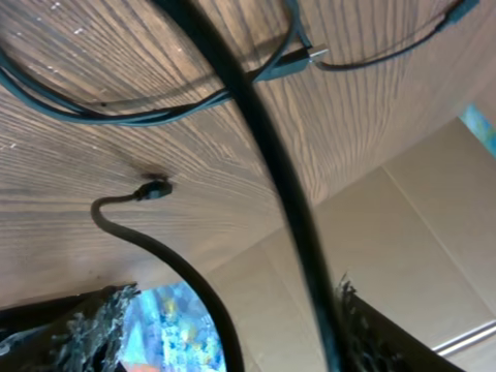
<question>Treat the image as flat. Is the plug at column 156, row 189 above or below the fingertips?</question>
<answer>In the image, the plug at column 156, row 189 is above the fingertips.</answer>
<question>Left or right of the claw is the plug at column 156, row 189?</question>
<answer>The plug at column 156, row 189? left.</answer>
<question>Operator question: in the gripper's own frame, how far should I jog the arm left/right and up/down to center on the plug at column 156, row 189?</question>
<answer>Move 6.3 cm to the left and 5.2 cm down.</answer>
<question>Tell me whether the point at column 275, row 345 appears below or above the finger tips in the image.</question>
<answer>The point at column 275, row 345 appears below the finger tips in the image.</answer>
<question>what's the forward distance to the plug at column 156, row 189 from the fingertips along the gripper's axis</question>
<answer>17.8 cm from the fingertips.</answer>
